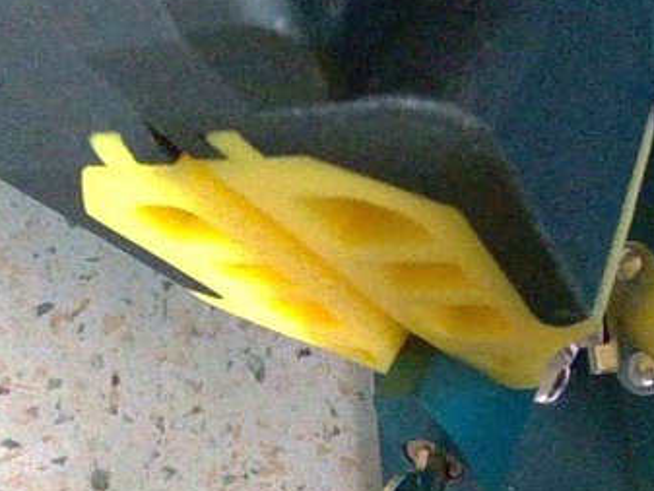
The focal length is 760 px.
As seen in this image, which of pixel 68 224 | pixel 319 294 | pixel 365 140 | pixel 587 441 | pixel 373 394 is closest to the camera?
pixel 365 140

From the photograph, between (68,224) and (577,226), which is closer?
(577,226)

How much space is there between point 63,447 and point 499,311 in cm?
8.9

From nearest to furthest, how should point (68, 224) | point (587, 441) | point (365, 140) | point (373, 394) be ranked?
1. point (365, 140)
2. point (587, 441)
3. point (68, 224)
4. point (373, 394)

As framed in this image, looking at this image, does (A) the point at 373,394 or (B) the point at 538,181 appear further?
(A) the point at 373,394

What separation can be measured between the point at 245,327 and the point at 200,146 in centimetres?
10.3

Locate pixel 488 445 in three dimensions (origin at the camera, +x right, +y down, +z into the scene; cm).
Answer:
(2.1, 2.5, 9.5)

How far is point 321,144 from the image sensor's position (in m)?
0.049

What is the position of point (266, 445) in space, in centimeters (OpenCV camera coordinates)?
(-1.2, 4.0, 15.1)

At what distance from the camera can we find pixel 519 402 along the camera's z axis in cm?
9.9

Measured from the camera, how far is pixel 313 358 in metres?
0.162

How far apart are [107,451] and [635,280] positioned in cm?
9.2

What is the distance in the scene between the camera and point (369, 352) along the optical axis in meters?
0.099

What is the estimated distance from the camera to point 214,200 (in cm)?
6.3

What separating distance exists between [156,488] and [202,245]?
3.00 inches

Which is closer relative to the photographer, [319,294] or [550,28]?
[550,28]

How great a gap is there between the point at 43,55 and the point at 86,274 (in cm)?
9.1

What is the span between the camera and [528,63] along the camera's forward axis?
4.9 cm

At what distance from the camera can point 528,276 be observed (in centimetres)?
6.1

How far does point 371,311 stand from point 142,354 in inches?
2.79

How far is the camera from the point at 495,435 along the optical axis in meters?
0.096

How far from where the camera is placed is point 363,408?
166 mm

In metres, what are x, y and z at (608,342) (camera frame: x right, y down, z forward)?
(0.042, 0.015, 0.111)
